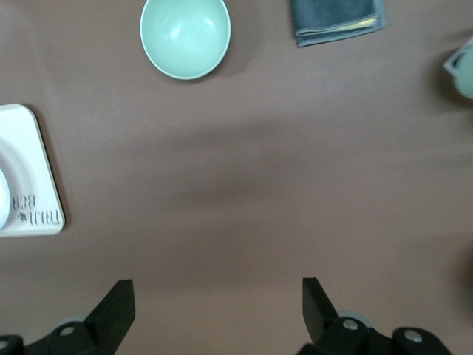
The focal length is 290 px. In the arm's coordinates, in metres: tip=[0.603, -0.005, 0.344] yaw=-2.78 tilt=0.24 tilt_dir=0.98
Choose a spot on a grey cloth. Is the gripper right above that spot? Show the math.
Grey cloth: pixel (336, 18)
Spot straight below the gripper: (269, 163)
Error right in the picture ≈ 0.096 m
Error up in the picture ≈ 0.219 m
Picture right, in the arm's axes = (cos(yaw), sin(yaw)) = (cos(-2.78), sin(-2.78)) = (-0.935, -0.354)
Picture up, in the arm's axes = (-sin(yaw), cos(yaw)) = (0.354, -0.935)
Move = error right × picture right + error up × picture up = 0.096 × (-0.935, -0.354) + 0.219 × (0.354, -0.935) = (-0.012, -0.239) m
Target = tip + move = (0.603, -0.005) + (-0.012, -0.239) = (0.591, -0.244) m
Distance to move = √((-0.012)² + (-0.239)²) = 0.239 m
Lined up (within 0.02 m)? 0.239 ≥ 0.02, so no
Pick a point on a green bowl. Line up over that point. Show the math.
Green bowl: pixel (185, 35)
Spot straight below the gripper: (269, 163)
Error right in the picture ≈ -0.135 m
Error up in the picture ≈ 0.206 m
Picture right, in the arm's axes = (cos(yaw), sin(yaw)) = (cos(-2.78), sin(-2.78)) = (-0.935, -0.354)
Picture up, in the arm's axes = (-sin(yaw), cos(yaw)) = (0.354, -0.935)
Move = error right × picture right + error up × picture up = -0.135 × (-0.935, -0.354) + 0.206 × (0.354, -0.935) = (0.199, -0.145) m
Target = tip + move = (0.603, -0.005) + (0.199, -0.145) = (0.802, -0.150) m
Distance to move = √(0.199² + (-0.145)²) = 0.246 m
Lined up before the move (within 0.02 m)? 0.246 ≥ 0.02, so no
